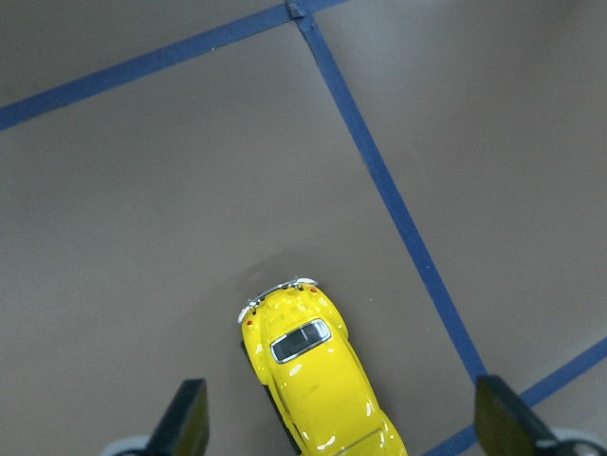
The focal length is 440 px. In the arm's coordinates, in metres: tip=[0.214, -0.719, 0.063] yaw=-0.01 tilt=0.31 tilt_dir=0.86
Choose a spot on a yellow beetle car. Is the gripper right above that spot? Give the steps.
Yellow beetle car: at (298, 349)
Spot straight below the gripper: (322, 373)
Error right in the picture ≈ -0.010 m
Error up in the picture ≈ 0.010 m
Picture right, in the arm's axes = (cos(yaw), sin(yaw)) = (cos(-0.01), sin(-0.01)) = (1.000, -0.010)
Picture up, in the arm's axes = (-sin(yaw), cos(yaw)) = (0.010, 1.000)
Move = error right × picture right + error up × picture up = -0.010 × (1.000, -0.010) + 0.010 × (0.010, 1.000) = (-0.010, 0.010) m
New position = tip + move = (0.214, -0.719) + (-0.010, 0.010) = (0.204, -0.709) m
Length of the move = √((-0.010)² + 0.010²) = 0.014 m
Lined up (within 0.02 m)? 0.014 < 0.02, so yes
